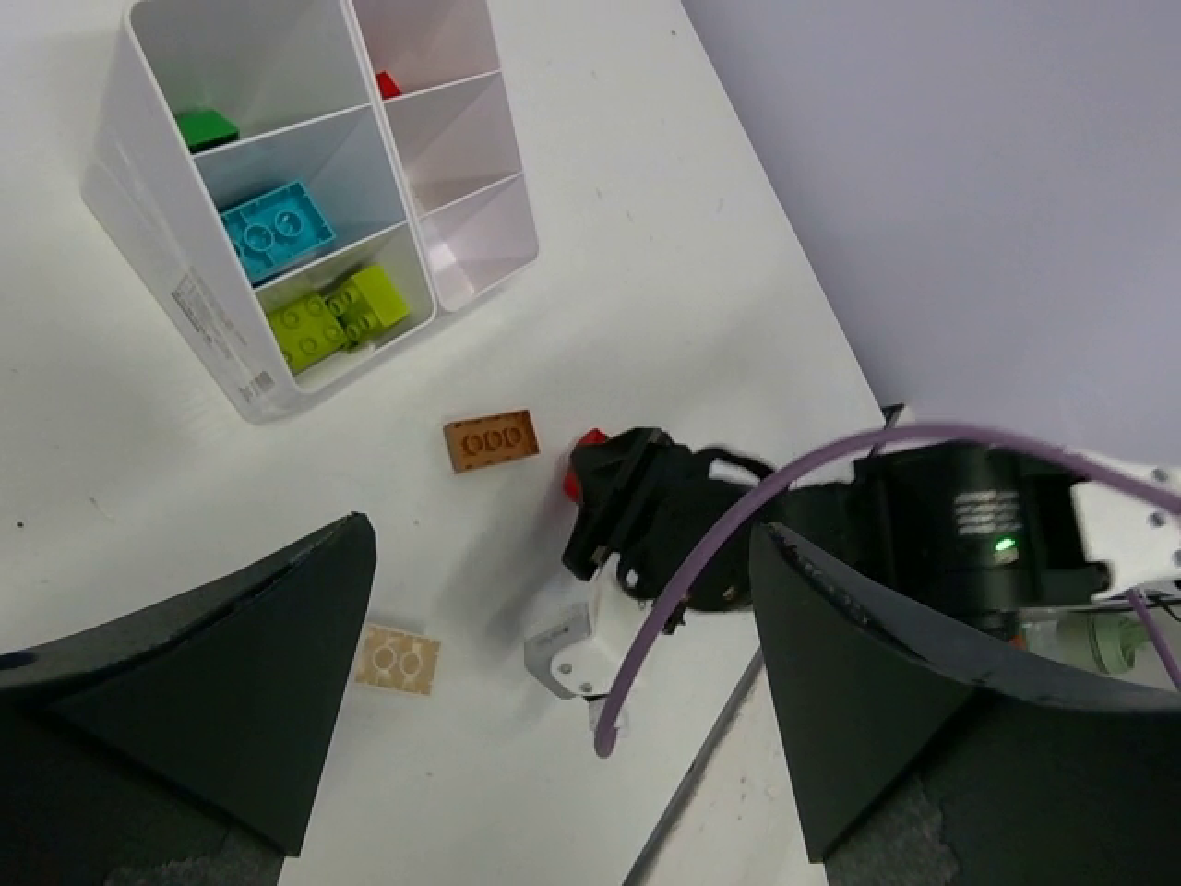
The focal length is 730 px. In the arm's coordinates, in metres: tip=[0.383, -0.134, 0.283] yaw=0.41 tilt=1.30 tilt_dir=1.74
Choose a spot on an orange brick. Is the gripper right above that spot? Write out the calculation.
Orange brick: at (486, 442)
Where the gripper would land: (208, 617)
Gap right in the picture ≈ 0.146 m
Gap up in the picture ≈ 0.121 m
Picture right, in the arm's axes = (cos(yaw), sin(yaw)) = (cos(0.41), sin(0.41)) = (0.917, 0.399)
Picture up, in the arm's axes = (-sin(yaw), cos(yaw)) = (-0.399, 0.917)
Move = gap right × picture right + gap up × picture up = 0.146 × (0.917, 0.399) + 0.121 × (-0.399, 0.917) = (0.086, 0.169) m
Target = tip + move = (0.383, -0.134) + (0.086, 0.169) = (0.469, 0.035) m
Length of the move = √(0.086² + 0.169²) = 0.190 m
Lined up (within 0.02 m)? 0.190 ≥ 0.02, so no
